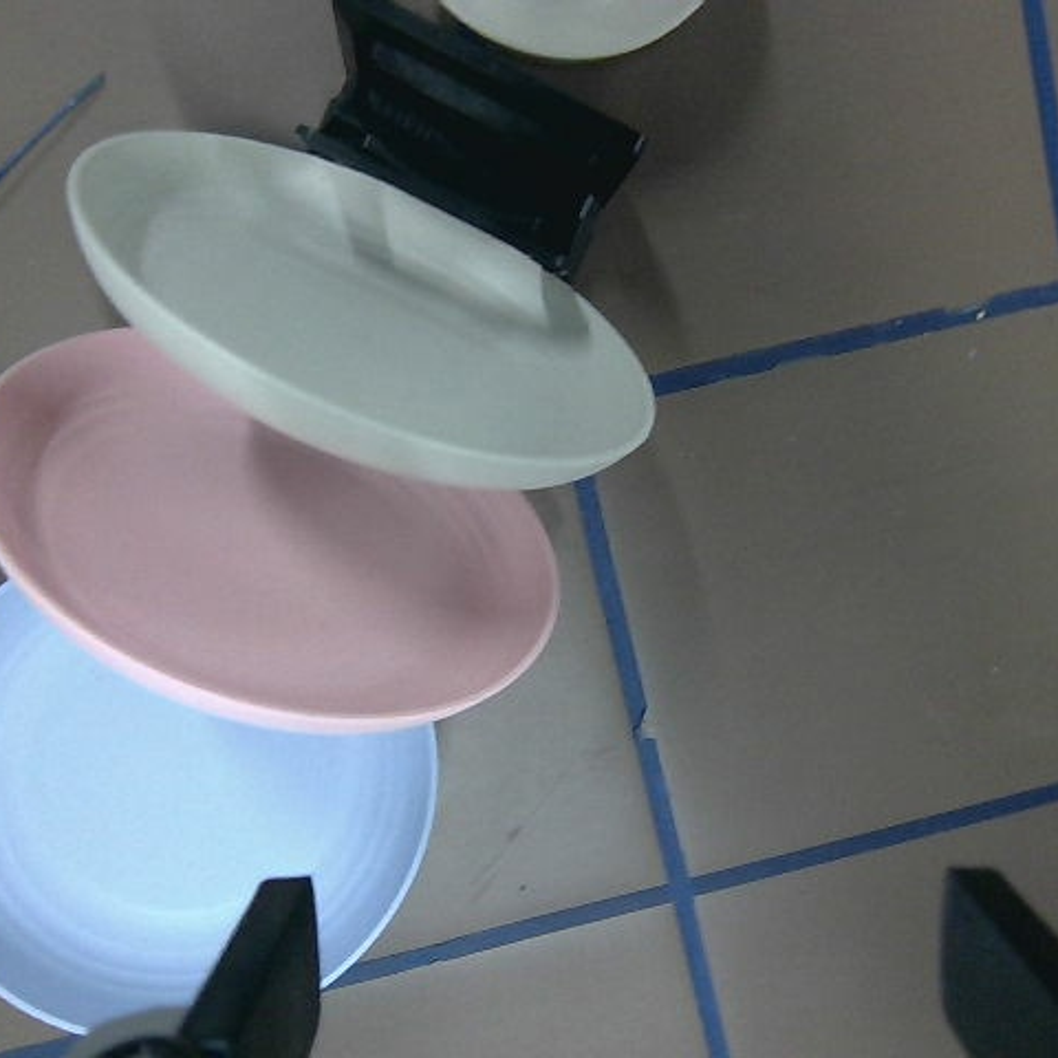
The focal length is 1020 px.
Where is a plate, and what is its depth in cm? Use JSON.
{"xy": [371, 325], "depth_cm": 36.5}
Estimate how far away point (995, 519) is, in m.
0.477
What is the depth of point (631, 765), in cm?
47.9
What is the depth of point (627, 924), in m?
0.490
